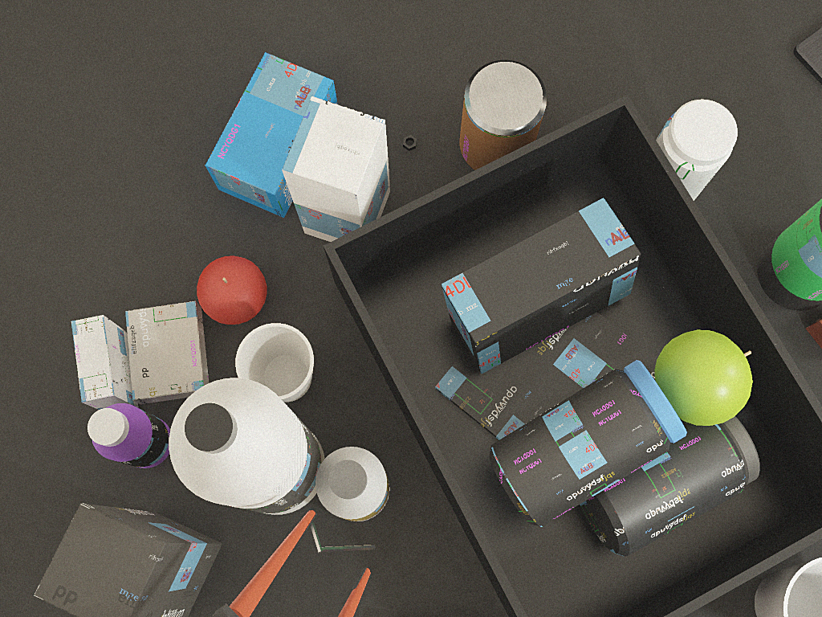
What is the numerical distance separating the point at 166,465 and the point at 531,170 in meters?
0.43

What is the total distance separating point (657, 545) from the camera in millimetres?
883

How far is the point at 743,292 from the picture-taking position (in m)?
0.82

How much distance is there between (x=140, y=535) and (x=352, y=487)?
16.5 centimetres

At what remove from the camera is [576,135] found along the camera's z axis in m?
0.87

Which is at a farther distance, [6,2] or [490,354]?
[6,2]

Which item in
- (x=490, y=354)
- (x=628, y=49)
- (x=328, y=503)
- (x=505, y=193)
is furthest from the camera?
(x=628, y=49)

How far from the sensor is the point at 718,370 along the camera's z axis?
0.77 meters

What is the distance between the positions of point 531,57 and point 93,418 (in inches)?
21.92

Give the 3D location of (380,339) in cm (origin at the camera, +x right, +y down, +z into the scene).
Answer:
(-2.6, 2.6, 81.0)

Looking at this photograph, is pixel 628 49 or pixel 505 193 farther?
pixel 628 49

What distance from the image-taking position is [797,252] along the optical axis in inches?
33.44

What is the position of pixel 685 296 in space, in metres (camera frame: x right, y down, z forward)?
(0.264, -0.012, 0.938)

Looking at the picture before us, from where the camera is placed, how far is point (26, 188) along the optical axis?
971mm

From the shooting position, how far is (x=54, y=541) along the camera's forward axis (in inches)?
35.03

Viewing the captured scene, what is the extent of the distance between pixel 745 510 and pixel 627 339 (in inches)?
7.39

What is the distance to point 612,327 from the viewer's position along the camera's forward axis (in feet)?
3.02
